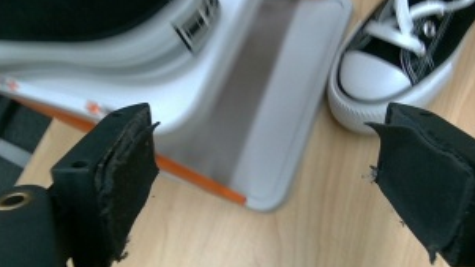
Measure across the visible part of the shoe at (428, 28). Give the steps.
Actual size ≈ 7.1 cm
Opposite edges: (385, 0), (459, 49)
Size in pixels = √((459 − 385)² + (49 − 0)²) = 89 px
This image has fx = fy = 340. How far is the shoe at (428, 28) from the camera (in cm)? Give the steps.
Depth = focal length × actual size / size in pixels = 340 × 7.1 / 89 = 27.1 cm
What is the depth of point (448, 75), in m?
0.274
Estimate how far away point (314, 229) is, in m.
0.282
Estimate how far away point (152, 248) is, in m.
0.331
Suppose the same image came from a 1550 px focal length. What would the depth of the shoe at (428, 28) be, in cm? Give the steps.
Depth = focal length × actual size / size in pixels = 1550 × 7.1 / 89 = 123.7 cm
